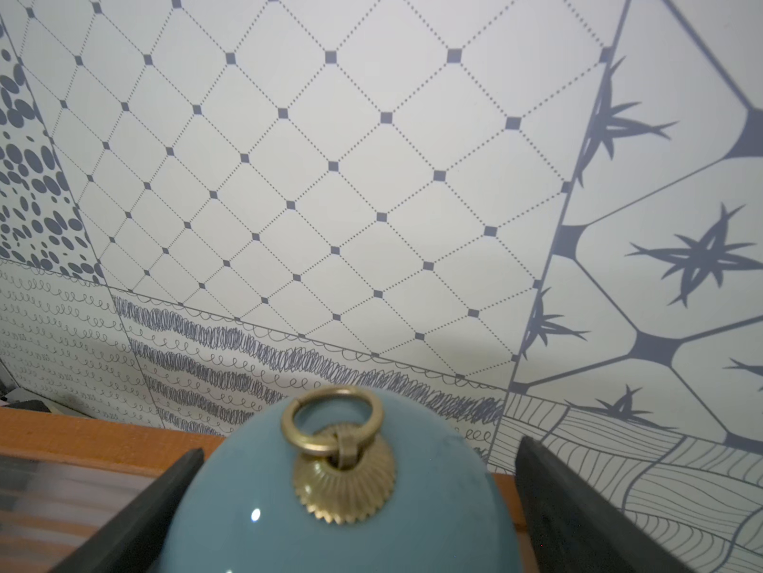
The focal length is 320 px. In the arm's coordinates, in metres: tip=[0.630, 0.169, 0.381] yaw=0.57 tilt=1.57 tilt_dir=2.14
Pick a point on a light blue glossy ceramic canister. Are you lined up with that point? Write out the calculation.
Light blue glossy ceramic canister: pixel (242, 526)
Where the gripper would land, going straight down: (362, 463)
Offset right in the image ≈ -0.024 m
Offset up in the image ≈ -0.027 m
Image right, in the arm's axes = (cos(yaw), sin(yaw)) = (cos(0.57), sin(0.57)) = (0.842, 0.540)
Image up, in the arm's axes = (-sin(yaw), cos(yaw)) = (-0.540, 0.842)
Move = offset right × image right + offset up × image up = -0.024 × (0.842, 0.540) + (-0.027) × (-0.540, 0.842) = (-0.006, -0.036) m
Goal = tip + move = (0.630, 0.169) + (-0.006, -0.036) = (0.624, 0.133) m
Distance to move = √((-0.006)² + (-0.036)²) = 0.036 m
Lined up (within 0.02 m)? 0.036 ≥ 0.02, so no
